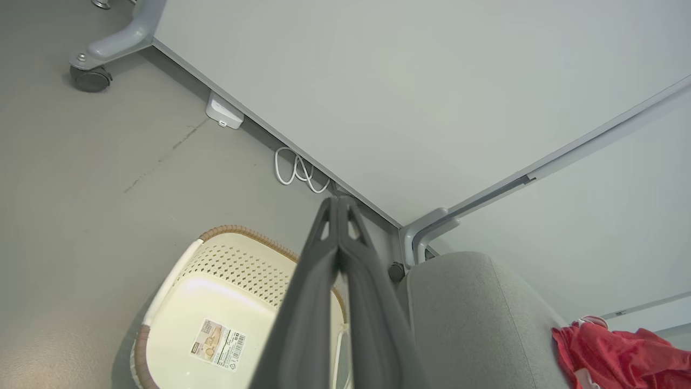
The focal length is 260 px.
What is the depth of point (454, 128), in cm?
68.5
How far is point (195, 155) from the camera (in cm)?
60.8
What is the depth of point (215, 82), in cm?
66.2
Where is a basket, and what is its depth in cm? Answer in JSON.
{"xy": [209, 316], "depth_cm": 44.5}
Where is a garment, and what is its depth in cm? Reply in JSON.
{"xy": [584, 339], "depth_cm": 47.9}
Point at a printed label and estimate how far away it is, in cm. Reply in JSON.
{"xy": [219, 342], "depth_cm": 43.3}
